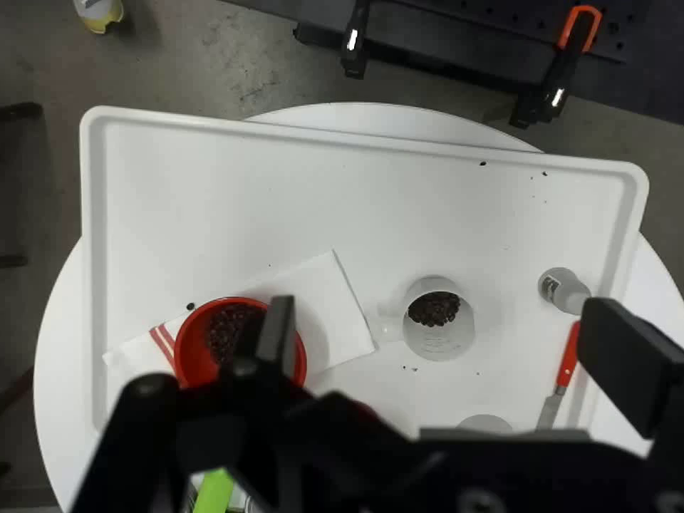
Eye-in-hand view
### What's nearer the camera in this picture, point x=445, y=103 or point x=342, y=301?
Point x=342, y=301

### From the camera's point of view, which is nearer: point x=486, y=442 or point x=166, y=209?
Point x=486, y=442

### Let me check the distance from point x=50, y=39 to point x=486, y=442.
159.3 cm

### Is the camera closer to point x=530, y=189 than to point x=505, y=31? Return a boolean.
False

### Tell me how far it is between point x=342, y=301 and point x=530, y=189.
26.3 cm

